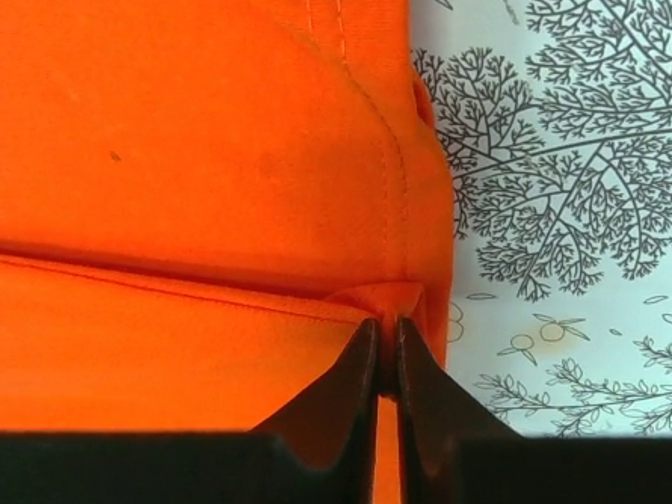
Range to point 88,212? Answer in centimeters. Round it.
Depth: 18 cm.
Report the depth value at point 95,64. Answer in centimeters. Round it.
About 15 cm from the camera.
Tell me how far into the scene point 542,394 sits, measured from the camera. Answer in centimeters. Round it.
Estimated at 17 cm.
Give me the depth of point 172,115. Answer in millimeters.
Maybe 155 mm.
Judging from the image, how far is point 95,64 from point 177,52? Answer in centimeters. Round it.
~2 cm
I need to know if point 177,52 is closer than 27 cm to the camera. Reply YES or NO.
YES
